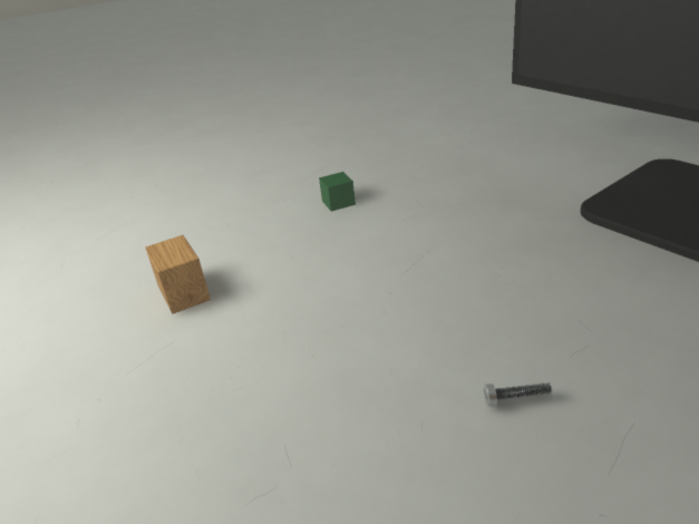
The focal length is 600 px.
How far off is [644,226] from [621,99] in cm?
13.6

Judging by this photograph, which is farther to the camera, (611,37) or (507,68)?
(507,68)

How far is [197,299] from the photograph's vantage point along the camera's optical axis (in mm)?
540

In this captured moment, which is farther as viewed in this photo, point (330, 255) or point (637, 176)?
point (637, 176)

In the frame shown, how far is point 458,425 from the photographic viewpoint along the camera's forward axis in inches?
15.66

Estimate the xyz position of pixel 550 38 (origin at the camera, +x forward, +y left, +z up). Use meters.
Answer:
(0.634, -0.213, 0.238)

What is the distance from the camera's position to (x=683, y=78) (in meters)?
0.55

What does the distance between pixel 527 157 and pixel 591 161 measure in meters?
0.07

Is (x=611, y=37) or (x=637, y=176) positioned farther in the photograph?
(x=637, y=176)

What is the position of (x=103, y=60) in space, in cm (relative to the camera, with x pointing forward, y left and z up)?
(142.3, 58.7, 47.9)

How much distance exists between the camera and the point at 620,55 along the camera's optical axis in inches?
22.92

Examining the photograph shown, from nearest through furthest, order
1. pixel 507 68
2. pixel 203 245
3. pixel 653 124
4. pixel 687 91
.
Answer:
1. pixel 687 91
2. pixel 203 245
3. pixel 653 124
4. pixel 507 68

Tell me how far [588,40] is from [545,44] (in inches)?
1.98

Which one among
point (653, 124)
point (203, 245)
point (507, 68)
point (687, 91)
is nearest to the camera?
point (687, 91)

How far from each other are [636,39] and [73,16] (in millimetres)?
2020

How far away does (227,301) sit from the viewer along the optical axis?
54.3cm

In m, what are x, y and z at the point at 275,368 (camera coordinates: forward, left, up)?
(0.462, 0.057, -0.082)

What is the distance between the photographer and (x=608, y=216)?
1.910ft

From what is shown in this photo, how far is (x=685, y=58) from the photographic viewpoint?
537 millimetres

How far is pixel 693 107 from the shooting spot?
0.55m

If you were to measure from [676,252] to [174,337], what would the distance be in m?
0.45

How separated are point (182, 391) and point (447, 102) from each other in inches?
26.03

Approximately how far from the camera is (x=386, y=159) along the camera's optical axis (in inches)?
30.45
